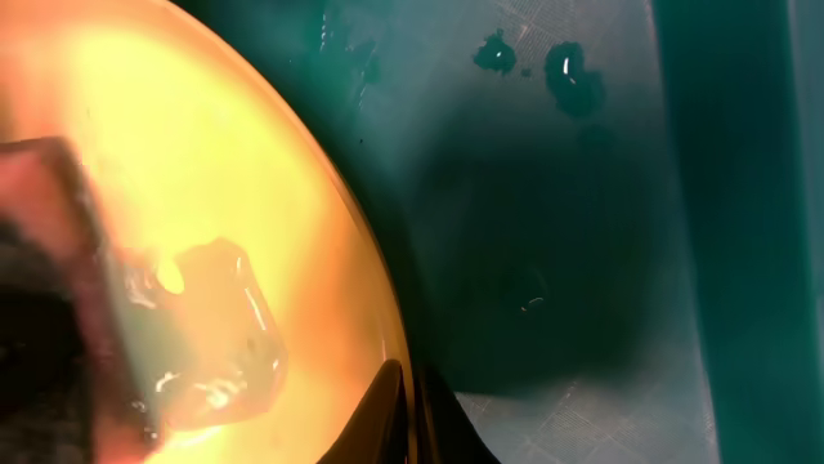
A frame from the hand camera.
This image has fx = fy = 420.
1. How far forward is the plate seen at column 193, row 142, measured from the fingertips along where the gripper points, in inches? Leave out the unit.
1.1
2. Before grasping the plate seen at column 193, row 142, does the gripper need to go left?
Yes.
